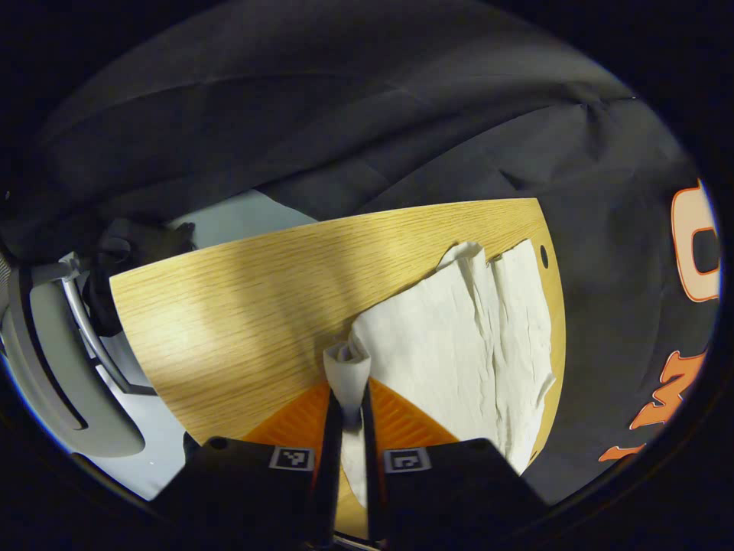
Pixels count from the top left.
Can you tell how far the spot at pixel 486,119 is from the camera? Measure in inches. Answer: 14
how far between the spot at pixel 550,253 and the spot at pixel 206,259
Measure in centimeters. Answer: 67
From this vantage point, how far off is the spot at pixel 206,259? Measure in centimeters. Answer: 11
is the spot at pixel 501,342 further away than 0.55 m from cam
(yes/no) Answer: no
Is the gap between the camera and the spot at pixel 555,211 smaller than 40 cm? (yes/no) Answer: no
